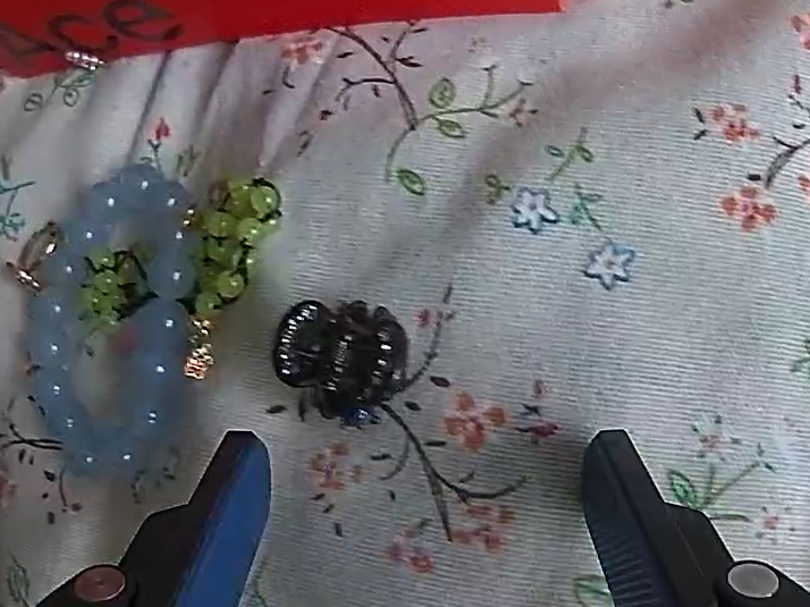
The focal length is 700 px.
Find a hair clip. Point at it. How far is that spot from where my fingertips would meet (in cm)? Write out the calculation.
Where the fingertips would meet: pixel (437, 462), depth ≈ 12.9 cm
Hair clip: pixel (339, 348), depth ≈ 12.4 cm
Ahead = object depth − fingertip depth = 12.4 − 12.9 = -0.5 cm
Right of the fingertips ≈ -1.8 cm
Down from the fingertips ≈ -2.2 cm
Total distance = √(ahead² + right² + down²) = √((-0.5)² + (-1.8)² + (-2.2)²) = 2.9 cm
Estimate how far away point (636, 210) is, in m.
0.133
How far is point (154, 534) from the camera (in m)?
0.085
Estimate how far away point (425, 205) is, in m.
0.143
